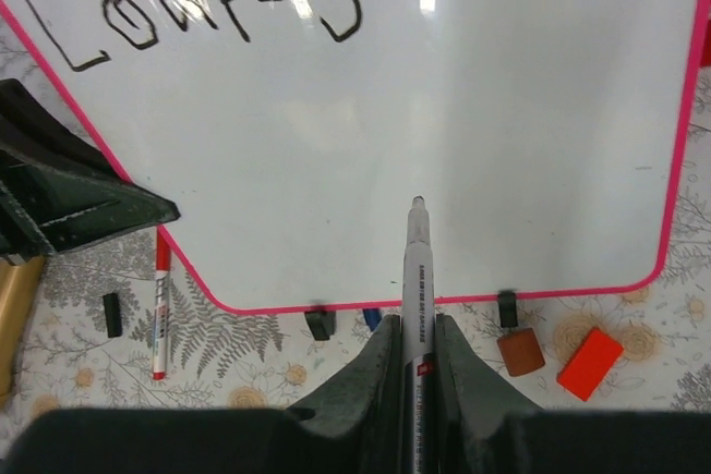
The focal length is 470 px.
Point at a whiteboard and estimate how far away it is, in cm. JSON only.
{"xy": [292, 111], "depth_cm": 26.8}
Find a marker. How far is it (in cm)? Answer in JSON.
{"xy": [160, 305], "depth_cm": 42.8}
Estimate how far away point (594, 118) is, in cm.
25.5
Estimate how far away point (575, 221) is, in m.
0.30
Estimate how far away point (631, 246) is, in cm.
30.9
